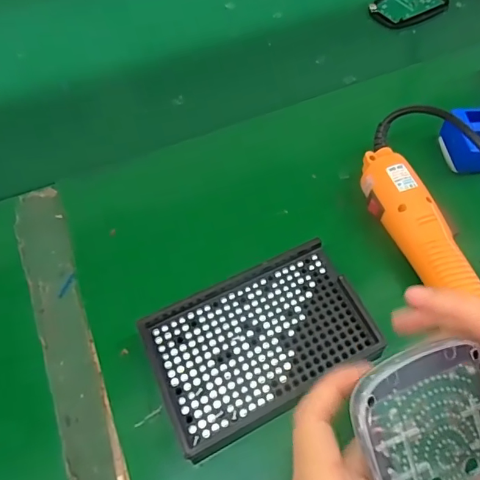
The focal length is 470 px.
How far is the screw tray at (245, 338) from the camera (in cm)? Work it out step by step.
Edges: (163, 402), (354, 290)
Actual size ≈ 14.7 cm
Size in the image = √((354 - 163)² + (402 - 290)²) = 221 px
Depth = focal length × actual size / size in the image = 470 × 14.7 / 221 = 31.3 cm
